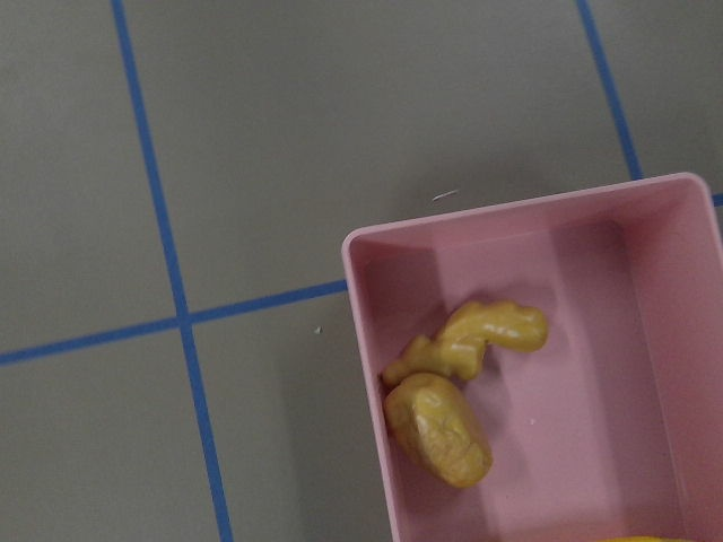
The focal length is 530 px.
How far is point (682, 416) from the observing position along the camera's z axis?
0.384 meters

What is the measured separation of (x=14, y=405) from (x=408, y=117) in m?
0.420

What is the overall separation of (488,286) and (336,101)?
210 millimetres

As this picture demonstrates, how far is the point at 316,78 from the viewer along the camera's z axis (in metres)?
0.471

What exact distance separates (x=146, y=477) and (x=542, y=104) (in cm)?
46.3

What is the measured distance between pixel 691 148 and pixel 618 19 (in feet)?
0.433

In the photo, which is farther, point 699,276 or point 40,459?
point 40,459

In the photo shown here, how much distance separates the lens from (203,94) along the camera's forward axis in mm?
473

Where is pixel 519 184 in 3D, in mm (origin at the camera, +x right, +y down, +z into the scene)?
(135, -77, 451)

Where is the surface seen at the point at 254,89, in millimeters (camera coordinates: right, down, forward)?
(-96, -166, 472)

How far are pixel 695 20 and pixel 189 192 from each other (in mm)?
473

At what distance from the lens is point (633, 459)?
1.357 feet

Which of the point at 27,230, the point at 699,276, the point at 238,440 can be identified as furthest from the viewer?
the point at 27,230

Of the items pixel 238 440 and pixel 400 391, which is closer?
pixel 400 391

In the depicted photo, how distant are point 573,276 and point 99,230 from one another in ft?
1.338

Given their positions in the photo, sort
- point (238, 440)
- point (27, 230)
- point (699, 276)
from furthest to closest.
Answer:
point (27, 230)
point (238, 440)
point (699, 276)

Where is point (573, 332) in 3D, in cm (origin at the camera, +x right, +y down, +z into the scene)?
(17.2, 4.8, 42.9)

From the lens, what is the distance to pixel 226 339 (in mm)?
446

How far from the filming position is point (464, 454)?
364 mm

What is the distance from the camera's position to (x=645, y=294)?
1.369 ft

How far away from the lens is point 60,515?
0.434 meters

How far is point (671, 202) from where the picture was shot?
1.188 ft
